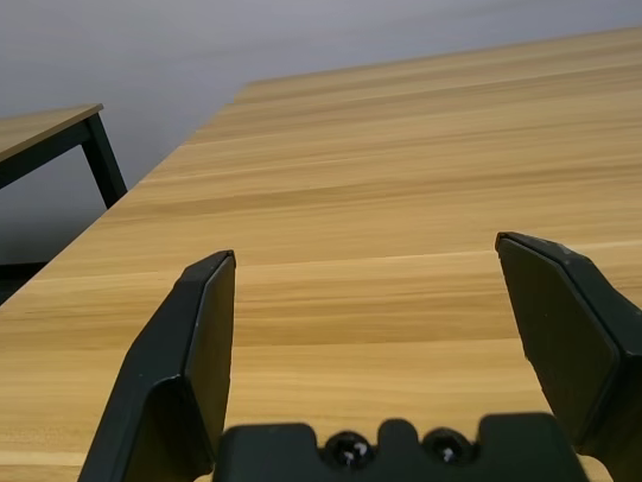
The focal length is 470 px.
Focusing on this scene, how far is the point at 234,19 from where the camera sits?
95.0 cm

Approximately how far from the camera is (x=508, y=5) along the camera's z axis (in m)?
0.822

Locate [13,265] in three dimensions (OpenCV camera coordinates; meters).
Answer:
(-0.975, 0.077, 1.451)

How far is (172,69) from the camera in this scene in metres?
1.039

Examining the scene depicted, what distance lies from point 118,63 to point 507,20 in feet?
2.723

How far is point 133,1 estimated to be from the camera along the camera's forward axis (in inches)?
38.40

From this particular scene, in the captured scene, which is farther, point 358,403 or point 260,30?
point 260,30

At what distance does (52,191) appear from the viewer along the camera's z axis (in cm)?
128.7

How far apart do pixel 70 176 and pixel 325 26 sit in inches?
31.81

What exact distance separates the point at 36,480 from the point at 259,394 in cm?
8.7

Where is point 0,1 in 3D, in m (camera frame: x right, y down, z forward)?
(-0.722, -0.539, 1.026)

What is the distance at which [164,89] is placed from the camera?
1.070 meters

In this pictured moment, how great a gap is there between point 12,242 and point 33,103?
0.493 meters

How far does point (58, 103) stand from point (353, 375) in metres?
1.222

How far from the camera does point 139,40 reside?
1019 mm

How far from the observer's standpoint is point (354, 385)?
18.9 cm

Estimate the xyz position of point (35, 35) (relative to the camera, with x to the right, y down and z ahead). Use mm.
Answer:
(-661, -476, 1054)

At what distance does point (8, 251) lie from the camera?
56.29 inches

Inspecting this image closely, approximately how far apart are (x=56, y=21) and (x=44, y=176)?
16.84 inches
